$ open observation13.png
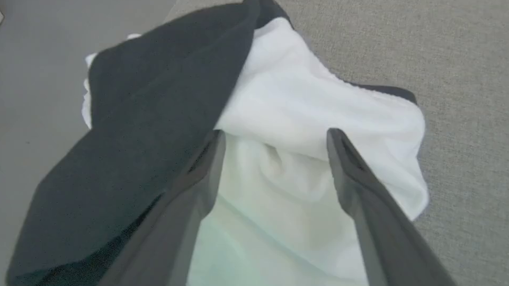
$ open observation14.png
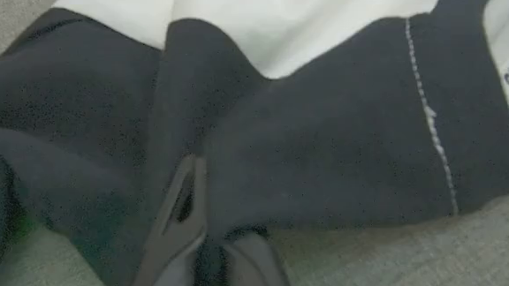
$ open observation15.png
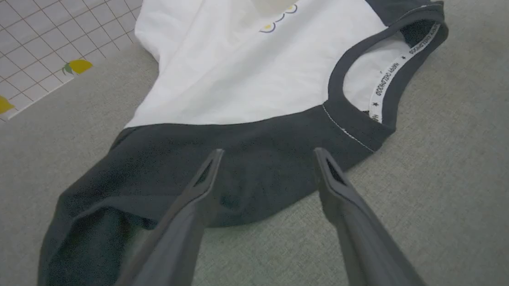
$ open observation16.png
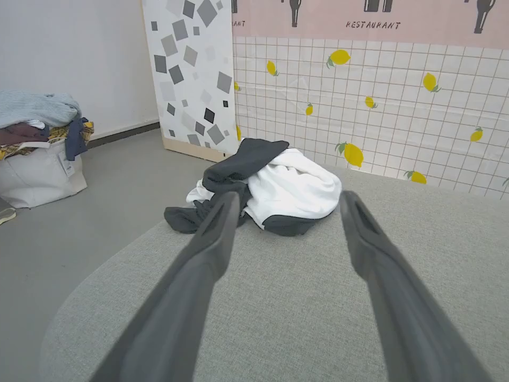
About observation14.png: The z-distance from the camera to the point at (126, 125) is 5.7 inches.
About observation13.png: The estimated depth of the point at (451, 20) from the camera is 7.5 inches.
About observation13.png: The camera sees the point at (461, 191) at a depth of 5.9 inches.
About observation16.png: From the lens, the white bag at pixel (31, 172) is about 40.5 inches away.
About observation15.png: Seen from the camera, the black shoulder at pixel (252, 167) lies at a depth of 6.6 inches.
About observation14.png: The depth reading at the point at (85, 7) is 6.6 inches.
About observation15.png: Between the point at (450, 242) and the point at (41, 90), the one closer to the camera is the point at (450, 242).
